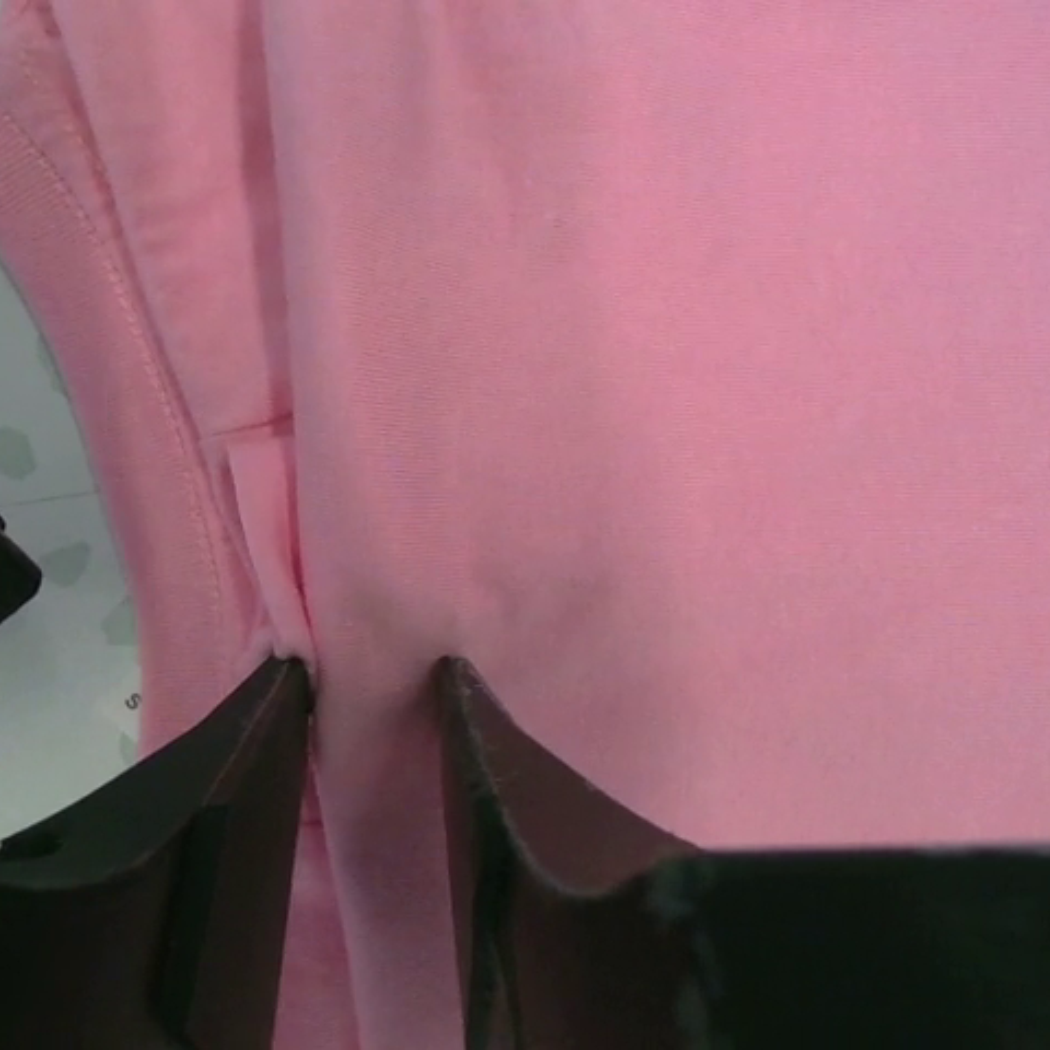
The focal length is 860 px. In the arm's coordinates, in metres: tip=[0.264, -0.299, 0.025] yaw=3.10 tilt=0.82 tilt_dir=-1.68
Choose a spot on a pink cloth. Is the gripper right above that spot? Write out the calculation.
Pink cloth: pixel (631, 355)
Where the gripper would land: (371, 672)
Offset right in the picture ~ 0.044 m
Offset up in the picture ~ 0.055 m
Picture right, in the arm's axes = (cos(yaw), sin(yaw)) = (cos(3.10), sin(3.10)) = (-0.999, 0.042)
Picture up, in the arm's axes = (-sin(yaw), cos(yaw)) = (-0.042, -0.999)
Move = offset right * picture right + offset up * picture up = 0.044 * (-0.999, 0.042) + 0.055 * (-0.042, -0.999) = (-0.046, -0.053) m
New position = tip + move = (0.264, -0.299) + (-0.046, -0.053) = (0.218, -0.352) m
Distance to move = sqrt((-0.046)**2 + (-0.053)**2) = 0.070 m
Lined up (within 0.02 m)? 0.070 >= 0.02, so no
